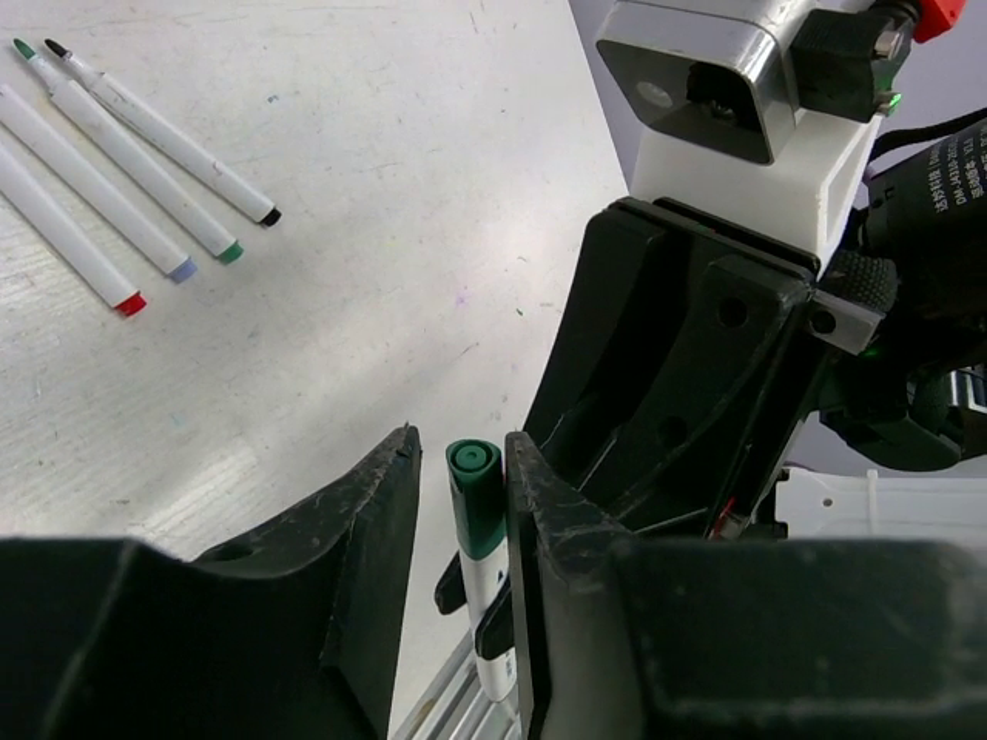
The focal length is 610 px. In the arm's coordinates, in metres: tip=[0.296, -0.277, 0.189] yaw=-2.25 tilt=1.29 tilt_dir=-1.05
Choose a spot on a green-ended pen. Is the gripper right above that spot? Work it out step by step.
Green-ended pen: at (471, 458)
Where the gripper would land: (147, 471)
Gap right in the image ≈ -0.010 m (measured parallel to the ground, though from here the point appears right of the landing spot)
Gap up in the image ≈ -0.005 m (measured parallel to the ground, though from here the point appears above the landing spot)
Image right, in the arm's axes = (cos(yaw), sin(yaw)) = (cos(-2.25), sin(-2.25)) = (-0.628, -0.778)
Image up, in the arm's axes = (-sin(yaw), cos(yaw)) = (0.778, -0.628)
Move = gap right × image right + gap up × image up = -0.010 × (-0.628, -0.778) + (-0.005) × (0.778, -0.628) = (0.002, 0.011) m
New position = tip + move = (0.296, -0.277) + (0.002, 0.011) = (0.298, -0.266) m
Distance to move = √(0.002² + 0.011²) = 0.011 m
Lined up (within 0.02 m)? 0.011 < 0.02, so yes
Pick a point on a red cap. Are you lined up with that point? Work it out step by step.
Red cap: at (134, 301)
Where the gripper would land: (147, 471)
Gap right in the image ≈ -0.019 m
Gap up in the image ≈ 0.068 m
Image right, in the arm's axes = (cos(yaw), sin(yaw)) = (cos(-2.25), sin(-2.25)) = (-0.628, -0.778)
Image up, in the arm's axes = (-sin(yaw), cos(yaw)) = (0.778, -0.628)
Move = gap right × image right + gap up × image up = -0.019 × (-0.628, -0.778) + 0.068 × (0.778, -0.628) = (0.065, -0.028) m
New position = tip + move = (0.296, -0.277) + (0.065, -0.028) = (0.361, -0.305) m
Distance to move = √(0.065² + (-0.028)²) = 0.071 m
Lined up (within 0.02 m)? 0.071 ≥ 0.02, so no
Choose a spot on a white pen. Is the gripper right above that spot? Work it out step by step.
White pen: at (108, 91)
Where the gripper would land: (147, 471)
Gap right in the image ≈ -0.040 m
Gap up in the image ≈ 0.155 m
Image right, in the arm's axes = (cos(yaw), sin(yaw)) = (cos(-2.25), sin(-2.25)) = (-0.628, -0.778)
Image up, in the arm's axes = (-sin(yaw), cos(yaw)) = (0.778, -0.628)
Move = gap right × image right + gap up × image up = -0.040 × (-0.628, -0.778) + 0.155 × (0.778, -0.628) = (0.146, -0.066) m
New position = tip + move = (0.296, -0.277) + (0.146, -0.066) = (0.442, -0.343) m
Distance to move = √(0.146² + (-0.066)²) = 0.160 m
Lined up (within 0.02 m)? 0.160 ≥ 0.02, so no
